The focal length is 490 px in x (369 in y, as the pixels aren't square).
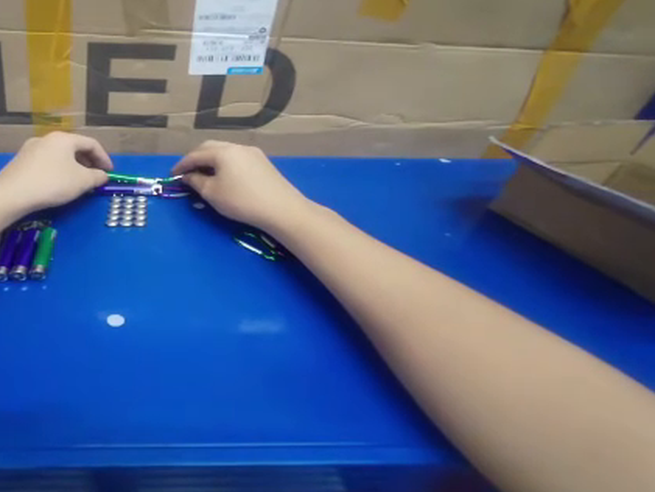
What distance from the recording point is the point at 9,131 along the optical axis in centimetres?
43.5

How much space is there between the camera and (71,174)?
34.1 cm

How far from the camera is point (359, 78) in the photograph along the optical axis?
0.55 meters

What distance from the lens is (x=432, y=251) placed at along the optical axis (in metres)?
0.49

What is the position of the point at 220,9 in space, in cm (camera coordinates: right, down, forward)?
(-8.0, -28.6, 42.2)

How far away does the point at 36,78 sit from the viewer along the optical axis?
406 millimetres

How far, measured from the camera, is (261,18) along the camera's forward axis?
44.5 centimetres

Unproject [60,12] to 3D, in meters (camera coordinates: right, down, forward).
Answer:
(-0.220, -0.279, 0.362)

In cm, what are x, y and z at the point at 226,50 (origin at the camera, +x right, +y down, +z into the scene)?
(-8.2, -25.0, 45.8)

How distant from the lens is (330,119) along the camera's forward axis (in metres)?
0.58

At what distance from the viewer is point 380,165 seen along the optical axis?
639 mm

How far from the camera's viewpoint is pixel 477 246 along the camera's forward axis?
0.51 metres
